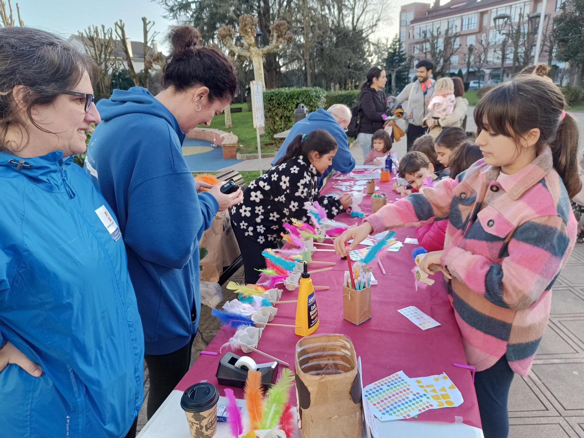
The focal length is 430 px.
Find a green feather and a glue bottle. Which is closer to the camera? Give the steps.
Green feather: at (276, 399), depth ≈ 87.9 cm
Glue bottle: at (306, 306), depth ≈ 114.5 cm
Depths: 87.9 < 114.5
Closer: green feather
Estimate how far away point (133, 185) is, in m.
1.014
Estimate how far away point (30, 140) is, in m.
0.813
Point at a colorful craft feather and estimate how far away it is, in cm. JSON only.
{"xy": [254, 398], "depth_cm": 88.4}
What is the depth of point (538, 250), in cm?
97.4
